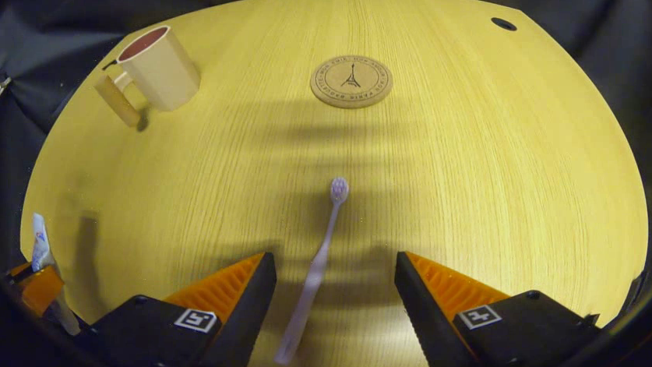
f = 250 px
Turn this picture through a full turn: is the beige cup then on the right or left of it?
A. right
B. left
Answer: B
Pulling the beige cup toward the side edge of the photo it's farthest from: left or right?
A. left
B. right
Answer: B
